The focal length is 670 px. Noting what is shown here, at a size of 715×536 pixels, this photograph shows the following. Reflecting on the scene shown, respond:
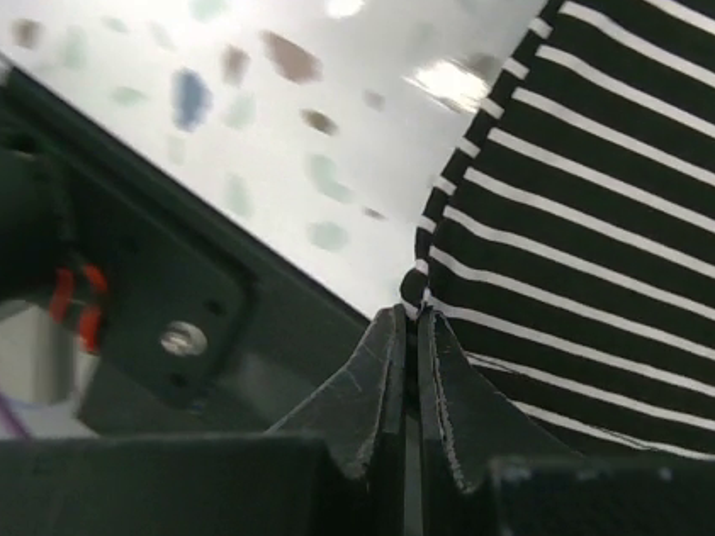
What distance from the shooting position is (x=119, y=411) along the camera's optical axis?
0.977 feet

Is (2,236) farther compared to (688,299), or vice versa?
(2,236)

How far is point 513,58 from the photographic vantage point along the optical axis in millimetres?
190

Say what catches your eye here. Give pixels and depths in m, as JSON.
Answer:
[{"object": "cloth", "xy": [714, 170], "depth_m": 0.180}]

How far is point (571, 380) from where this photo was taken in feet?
0.691

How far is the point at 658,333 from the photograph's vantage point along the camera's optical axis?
0.198m

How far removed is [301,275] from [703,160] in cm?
13.9

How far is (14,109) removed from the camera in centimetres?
26.5

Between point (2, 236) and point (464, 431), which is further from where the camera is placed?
point (2, 236)

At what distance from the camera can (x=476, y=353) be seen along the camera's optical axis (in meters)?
0.216

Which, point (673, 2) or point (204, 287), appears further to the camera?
point (204, 287)

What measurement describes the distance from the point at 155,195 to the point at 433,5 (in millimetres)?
126

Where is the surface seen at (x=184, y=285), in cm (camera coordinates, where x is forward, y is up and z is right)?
(25.6, -0.6, -6.4)

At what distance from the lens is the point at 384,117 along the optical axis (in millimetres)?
214

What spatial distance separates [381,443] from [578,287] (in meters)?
0.142

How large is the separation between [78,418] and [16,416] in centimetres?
3.6

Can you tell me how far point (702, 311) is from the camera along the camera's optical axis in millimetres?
193

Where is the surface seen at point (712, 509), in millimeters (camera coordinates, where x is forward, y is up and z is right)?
(31, -12, 17)
